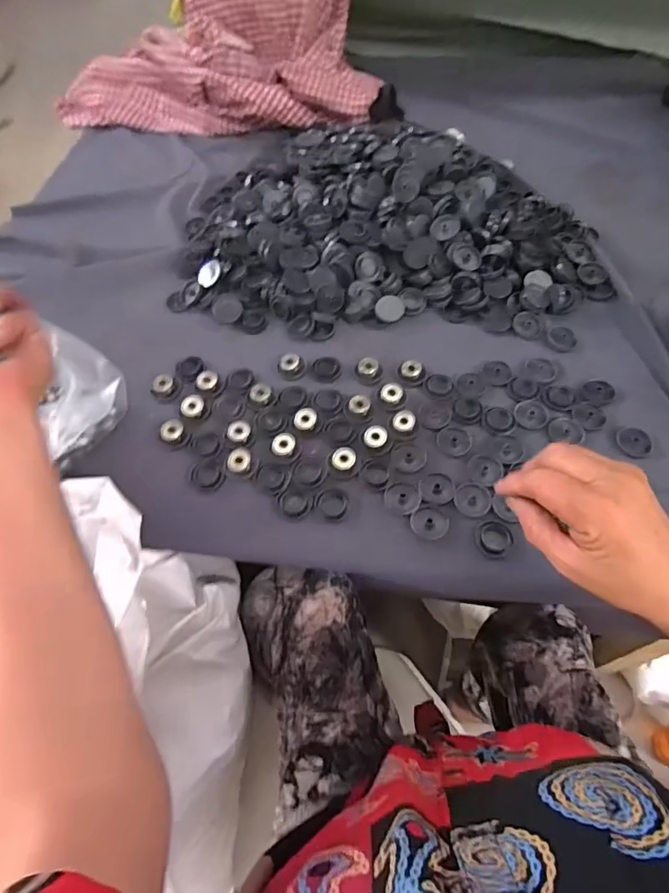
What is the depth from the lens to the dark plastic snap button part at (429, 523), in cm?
45.5
